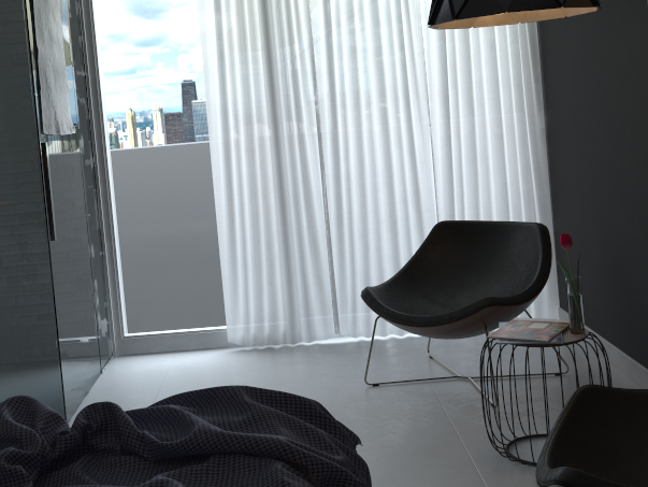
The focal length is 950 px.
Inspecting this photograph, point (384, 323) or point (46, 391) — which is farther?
point (384, 323)

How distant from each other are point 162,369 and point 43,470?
2.84 metres

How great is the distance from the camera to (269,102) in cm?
521

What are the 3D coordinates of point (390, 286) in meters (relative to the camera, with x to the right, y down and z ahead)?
(0.32, 0.20, 4.66)

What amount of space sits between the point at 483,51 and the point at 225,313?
2068 mm

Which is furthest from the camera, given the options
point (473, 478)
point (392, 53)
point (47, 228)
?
point (392, 53)

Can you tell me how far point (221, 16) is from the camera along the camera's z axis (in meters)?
5.13

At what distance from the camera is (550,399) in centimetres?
419

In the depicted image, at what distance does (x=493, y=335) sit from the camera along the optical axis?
3502mm

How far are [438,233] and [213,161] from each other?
4.29 feet

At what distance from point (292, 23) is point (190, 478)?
3562mm

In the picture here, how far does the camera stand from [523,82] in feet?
17.3

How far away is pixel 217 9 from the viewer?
5.06 metres

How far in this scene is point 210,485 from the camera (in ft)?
6.64

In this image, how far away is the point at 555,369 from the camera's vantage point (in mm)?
4624

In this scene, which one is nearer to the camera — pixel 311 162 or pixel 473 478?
pixel 473 478

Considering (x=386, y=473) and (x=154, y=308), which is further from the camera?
(x=154, y=308)

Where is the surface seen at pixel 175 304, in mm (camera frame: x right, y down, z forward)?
(-855, 352, 5465)

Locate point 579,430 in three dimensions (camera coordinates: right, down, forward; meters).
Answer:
(0.69, 0.50, 2.72)

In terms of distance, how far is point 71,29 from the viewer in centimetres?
489

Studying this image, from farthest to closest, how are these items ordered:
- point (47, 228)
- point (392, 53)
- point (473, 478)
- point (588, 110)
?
point (392, 53), point (588, 110), point (47, 228), point (473, 478)

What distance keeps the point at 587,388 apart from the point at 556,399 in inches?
55.8

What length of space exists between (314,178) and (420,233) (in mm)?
656
